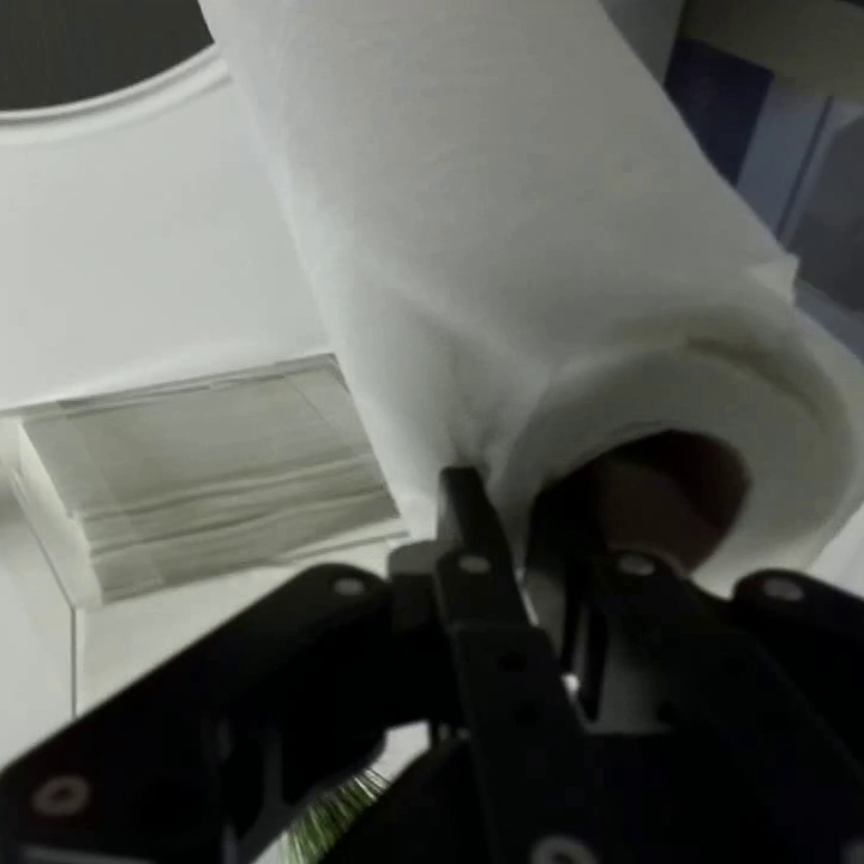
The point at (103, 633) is 16.2 centimetres above the work surface.
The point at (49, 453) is 3.5 centimetres above the work surface.
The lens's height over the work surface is 46.1 centimetres.
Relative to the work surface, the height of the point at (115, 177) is 0.0 centimetres.
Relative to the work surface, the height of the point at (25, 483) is 3.8 centimetres.
